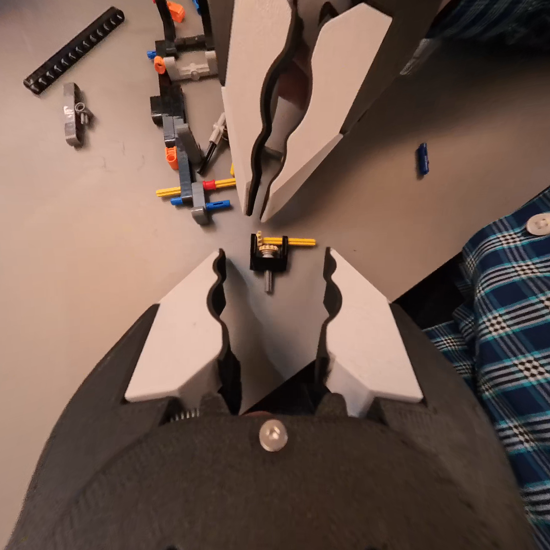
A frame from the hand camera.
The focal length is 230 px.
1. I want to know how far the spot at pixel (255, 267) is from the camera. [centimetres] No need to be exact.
Approximately 15 cm.
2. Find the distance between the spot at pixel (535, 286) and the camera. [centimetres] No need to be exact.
Approximately 10 cm.
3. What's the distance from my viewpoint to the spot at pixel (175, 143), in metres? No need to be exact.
Approximately 0.17 m.
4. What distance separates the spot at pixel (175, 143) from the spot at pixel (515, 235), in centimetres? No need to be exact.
Approximately 22 cm.
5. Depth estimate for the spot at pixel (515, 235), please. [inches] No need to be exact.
Approximately 5 in.
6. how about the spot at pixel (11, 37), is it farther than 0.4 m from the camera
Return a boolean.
False
